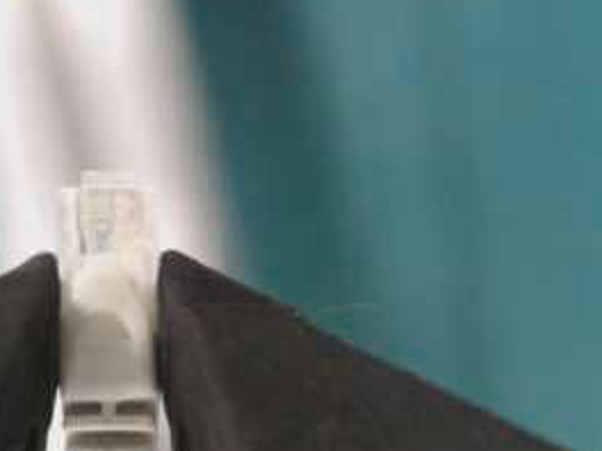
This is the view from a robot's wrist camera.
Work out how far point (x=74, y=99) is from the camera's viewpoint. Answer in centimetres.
21.5 centimetres
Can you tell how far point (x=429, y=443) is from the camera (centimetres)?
9.2 centimetres
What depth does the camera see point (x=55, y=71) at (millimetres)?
214 millimetres
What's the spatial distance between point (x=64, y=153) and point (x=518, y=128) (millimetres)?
74 millimetres
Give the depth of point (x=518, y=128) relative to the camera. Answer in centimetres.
24.0 centimetres
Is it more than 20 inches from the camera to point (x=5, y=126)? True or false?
false
